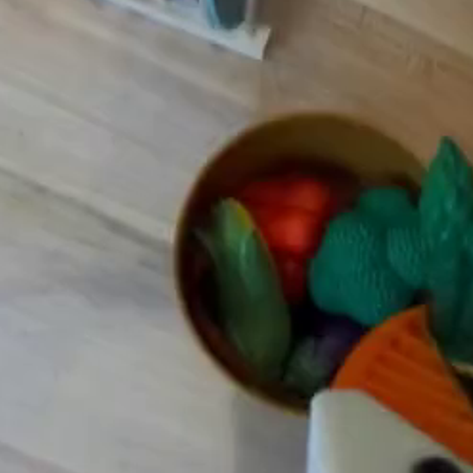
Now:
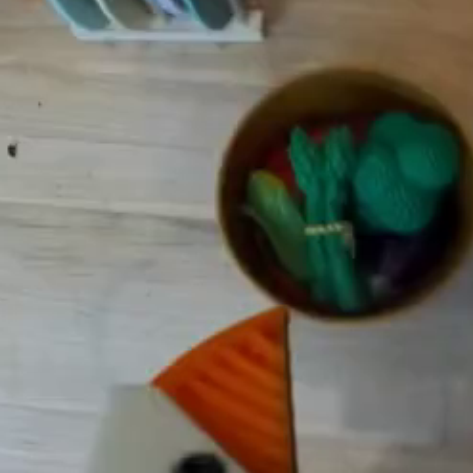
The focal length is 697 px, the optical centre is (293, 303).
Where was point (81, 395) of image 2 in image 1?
out of view
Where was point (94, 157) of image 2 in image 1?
[33, 115]
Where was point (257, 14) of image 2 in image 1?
[266, 31]
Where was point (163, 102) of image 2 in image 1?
[133, 85]
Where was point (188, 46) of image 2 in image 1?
[180, 36]
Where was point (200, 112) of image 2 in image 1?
[168, 109]
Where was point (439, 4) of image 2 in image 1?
[448, 97]
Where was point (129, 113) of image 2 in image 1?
[90, 82]
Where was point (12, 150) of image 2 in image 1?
out of view
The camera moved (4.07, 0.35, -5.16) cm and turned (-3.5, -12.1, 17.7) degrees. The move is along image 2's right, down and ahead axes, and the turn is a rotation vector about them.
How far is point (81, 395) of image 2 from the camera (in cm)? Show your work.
Match in image 1: out of view, so can't triangulate
Depth by eye ≈ 47.4 cm
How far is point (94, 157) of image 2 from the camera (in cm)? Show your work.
Match in image 1: (33, 115)
Lens distortion: small
Without the rotation = (33, 115) rotated by (3.5, 12.1, -17.7) degrees = (138, 145)
Shift in x = 138 - 94 = 44 px
Pixels from centre = 138 - 293 = -155 px
Depth = (focal length · move right - pixels from centre · move ahead) / shift = (697 · 4.07 - (-155) · (-5.16)) / 44 = (2836.79 - 799.8) / 44 = 2036.99 / 44 = 46.3 cm
